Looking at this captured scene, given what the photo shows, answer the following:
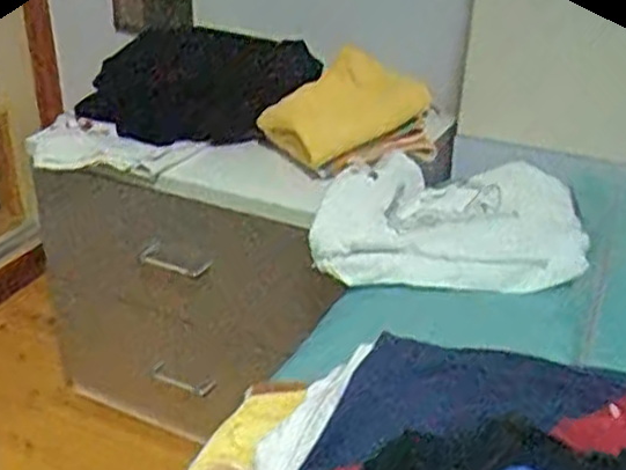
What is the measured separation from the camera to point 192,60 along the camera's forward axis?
1.39 meters

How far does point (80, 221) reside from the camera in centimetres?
141.8

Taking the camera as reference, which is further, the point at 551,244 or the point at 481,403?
the point at 551,244

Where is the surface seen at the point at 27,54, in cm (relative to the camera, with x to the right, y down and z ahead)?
(-56.8, -35.8, 168.5)

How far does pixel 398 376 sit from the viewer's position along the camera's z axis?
0.76 m

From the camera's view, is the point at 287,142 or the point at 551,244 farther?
the point at 287,142

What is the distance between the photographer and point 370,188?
3.537ft

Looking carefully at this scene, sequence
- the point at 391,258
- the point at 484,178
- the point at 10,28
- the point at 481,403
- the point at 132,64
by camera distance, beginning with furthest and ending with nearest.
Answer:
the point at 10,28, the point at 132,64, the point at 484,178, the point at 391,258, the point at 481,403

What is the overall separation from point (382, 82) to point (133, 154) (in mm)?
356

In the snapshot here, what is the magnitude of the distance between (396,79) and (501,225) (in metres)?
0.27

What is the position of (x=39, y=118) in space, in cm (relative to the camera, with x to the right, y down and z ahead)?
(-55.2, -23.5, 171.7)

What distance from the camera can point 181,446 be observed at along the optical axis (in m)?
1.37

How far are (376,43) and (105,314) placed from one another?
611mm

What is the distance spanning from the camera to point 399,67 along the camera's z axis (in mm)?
1229

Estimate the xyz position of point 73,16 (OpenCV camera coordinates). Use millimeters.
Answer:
(-458, -417, 1625)

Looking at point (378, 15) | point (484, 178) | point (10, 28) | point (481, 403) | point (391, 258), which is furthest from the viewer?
point (10, 28)

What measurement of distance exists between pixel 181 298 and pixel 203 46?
1.380 feet

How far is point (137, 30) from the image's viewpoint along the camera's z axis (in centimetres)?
153.3

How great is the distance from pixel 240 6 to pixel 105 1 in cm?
33.8

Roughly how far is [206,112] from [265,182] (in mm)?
183

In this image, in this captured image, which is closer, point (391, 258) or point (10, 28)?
point (391, 258)

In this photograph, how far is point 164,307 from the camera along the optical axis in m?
1.30

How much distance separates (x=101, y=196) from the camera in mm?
1385
